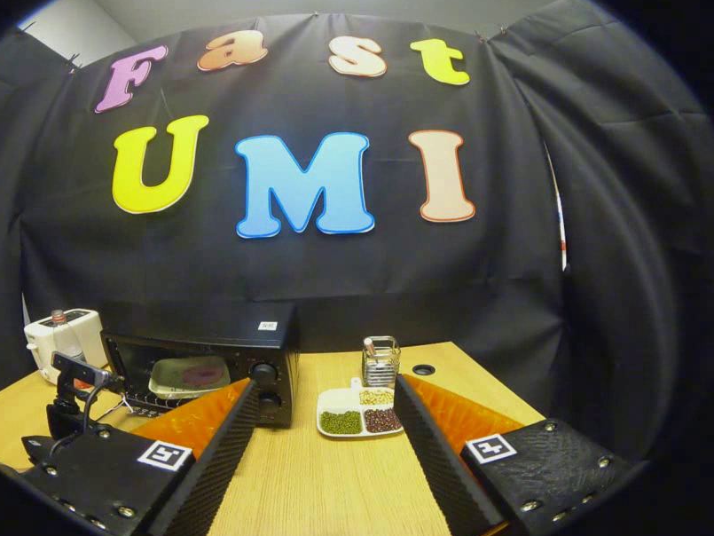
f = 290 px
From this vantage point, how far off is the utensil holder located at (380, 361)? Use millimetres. I'd estimate 526 mm.
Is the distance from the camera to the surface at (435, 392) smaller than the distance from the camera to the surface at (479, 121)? Yes.
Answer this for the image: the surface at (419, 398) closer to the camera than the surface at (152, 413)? Yes.
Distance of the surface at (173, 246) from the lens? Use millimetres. Its depth is about 613 mm.
